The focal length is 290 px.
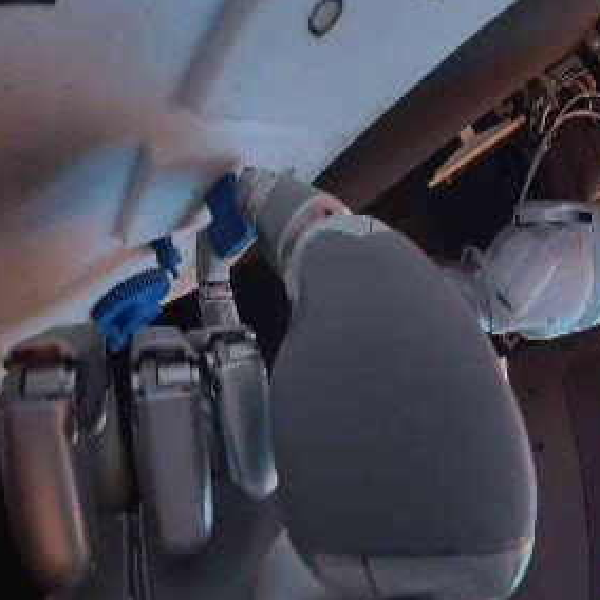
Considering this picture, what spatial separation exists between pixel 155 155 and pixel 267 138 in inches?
2.11

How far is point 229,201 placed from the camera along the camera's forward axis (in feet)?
0.400

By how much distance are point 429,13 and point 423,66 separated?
5.3 cm

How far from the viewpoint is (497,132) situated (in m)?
1.080

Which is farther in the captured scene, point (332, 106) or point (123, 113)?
point (332, 106)

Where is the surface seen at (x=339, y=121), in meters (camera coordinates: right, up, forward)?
(0.023, 0.080, 0.148)

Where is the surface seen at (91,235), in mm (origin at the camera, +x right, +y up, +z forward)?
(-85, 22, 97)

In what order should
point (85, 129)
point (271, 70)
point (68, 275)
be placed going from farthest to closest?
1. point (68, 275)
2. point (271, 70)
3. point (85, 129)

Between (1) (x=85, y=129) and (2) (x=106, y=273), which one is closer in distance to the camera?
(1) (x=85, y=129)

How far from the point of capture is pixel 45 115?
45mm

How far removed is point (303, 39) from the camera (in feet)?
0.238

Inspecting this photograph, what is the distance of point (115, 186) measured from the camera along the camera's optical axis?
8.5cm

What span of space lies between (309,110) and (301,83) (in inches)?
0.92

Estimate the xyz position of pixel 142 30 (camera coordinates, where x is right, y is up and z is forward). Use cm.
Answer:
(-3.5, 4.9, 4.7)

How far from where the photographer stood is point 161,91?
0.217 ft

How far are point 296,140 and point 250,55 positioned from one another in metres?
0.072

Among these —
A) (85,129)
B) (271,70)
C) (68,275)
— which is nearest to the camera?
(85,129)

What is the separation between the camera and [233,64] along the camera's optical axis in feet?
0.220

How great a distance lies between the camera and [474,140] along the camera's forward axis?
3.924ft

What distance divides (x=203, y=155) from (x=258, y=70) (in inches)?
1.43

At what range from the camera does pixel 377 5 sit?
74 millimetres

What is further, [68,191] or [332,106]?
[332,106]

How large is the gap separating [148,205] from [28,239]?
0.155 ft
